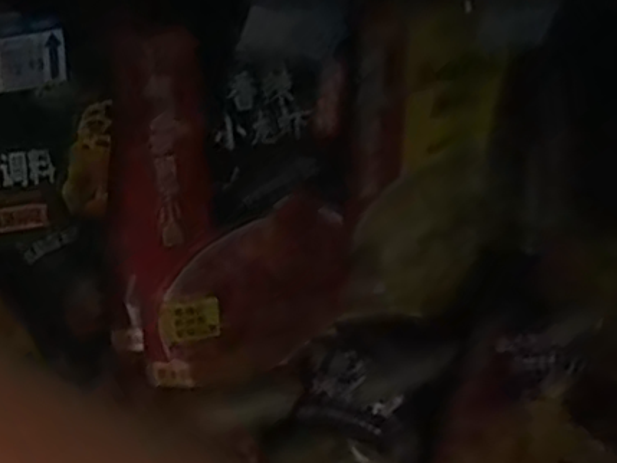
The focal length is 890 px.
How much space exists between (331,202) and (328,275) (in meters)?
0.06

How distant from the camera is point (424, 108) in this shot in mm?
736

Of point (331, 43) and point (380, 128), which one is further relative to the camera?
point (380, 128)

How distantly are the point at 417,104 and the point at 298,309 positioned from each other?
18.7 centimetres

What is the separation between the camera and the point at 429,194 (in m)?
0.80

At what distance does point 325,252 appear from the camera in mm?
717

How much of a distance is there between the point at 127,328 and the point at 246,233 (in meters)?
0.13

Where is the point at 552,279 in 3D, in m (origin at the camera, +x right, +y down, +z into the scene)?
(0.272, 0.056, 1.057)

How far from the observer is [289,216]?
2.225 ft

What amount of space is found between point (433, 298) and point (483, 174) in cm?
12.7

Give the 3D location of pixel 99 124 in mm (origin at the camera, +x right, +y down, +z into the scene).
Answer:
(-139, -72, 587)

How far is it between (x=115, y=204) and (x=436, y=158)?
302 mm

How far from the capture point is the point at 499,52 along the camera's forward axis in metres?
0.77

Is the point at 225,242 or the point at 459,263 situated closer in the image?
the point at 225,242

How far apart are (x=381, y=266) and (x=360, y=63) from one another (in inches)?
6.79

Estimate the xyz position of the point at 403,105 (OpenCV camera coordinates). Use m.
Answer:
(0.071, -0.096, 0.708)

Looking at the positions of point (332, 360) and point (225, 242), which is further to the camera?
point (332, 360)

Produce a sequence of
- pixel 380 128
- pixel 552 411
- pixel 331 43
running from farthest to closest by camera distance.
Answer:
1. pixel 552 411
2. pixel 380 128
3. pixel 331 43

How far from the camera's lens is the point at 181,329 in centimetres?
65.3

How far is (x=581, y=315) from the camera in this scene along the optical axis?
109.6 cm

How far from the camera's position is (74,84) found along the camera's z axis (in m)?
0.57

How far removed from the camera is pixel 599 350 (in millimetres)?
1156

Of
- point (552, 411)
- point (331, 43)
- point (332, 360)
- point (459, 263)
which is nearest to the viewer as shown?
point (331, 43)
